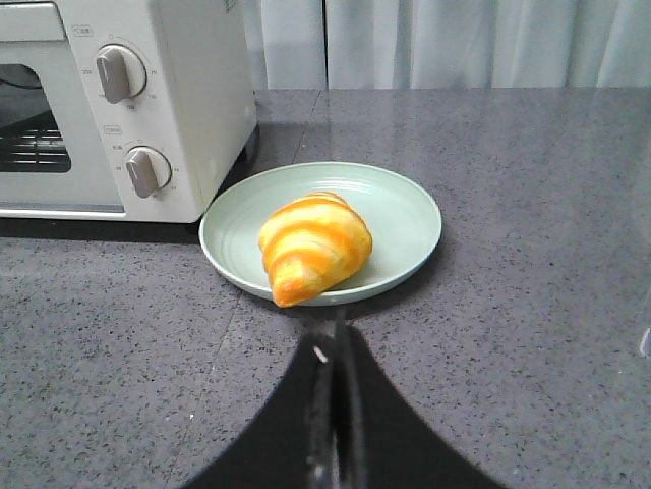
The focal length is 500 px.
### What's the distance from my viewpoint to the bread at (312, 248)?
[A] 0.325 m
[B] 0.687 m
[A]

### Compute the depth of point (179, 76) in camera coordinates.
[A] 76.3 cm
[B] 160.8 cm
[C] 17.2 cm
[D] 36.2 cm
[D]

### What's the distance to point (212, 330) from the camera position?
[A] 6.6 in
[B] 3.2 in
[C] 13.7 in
[C]

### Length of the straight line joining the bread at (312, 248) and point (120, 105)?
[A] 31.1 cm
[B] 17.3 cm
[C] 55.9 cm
[B]

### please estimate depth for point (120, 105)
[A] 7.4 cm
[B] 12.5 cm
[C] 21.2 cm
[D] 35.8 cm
[D]

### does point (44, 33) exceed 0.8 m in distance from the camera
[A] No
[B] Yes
[A]

